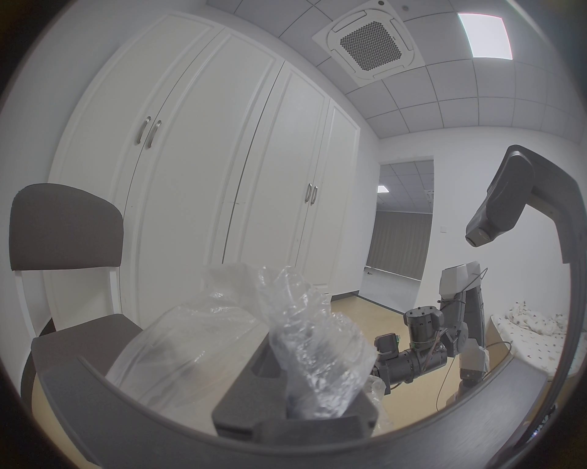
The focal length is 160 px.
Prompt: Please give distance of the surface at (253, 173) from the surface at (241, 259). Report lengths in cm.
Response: 37.8 centimeters

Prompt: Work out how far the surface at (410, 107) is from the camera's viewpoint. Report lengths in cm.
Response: 155.5 centimeters

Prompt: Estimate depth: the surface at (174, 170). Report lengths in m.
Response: 0.462 meters

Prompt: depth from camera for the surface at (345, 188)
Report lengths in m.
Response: 1.053 meters

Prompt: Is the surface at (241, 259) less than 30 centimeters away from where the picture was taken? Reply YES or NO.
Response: NO

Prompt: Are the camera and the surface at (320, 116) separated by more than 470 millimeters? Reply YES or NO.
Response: YES

